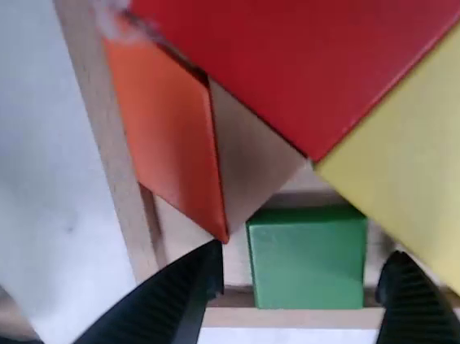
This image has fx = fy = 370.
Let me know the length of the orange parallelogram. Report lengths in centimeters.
5.6 cm
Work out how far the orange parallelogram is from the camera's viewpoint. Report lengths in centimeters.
11.1 cm
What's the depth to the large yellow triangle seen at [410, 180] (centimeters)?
10.9 cm
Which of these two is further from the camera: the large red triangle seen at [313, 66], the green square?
the green square
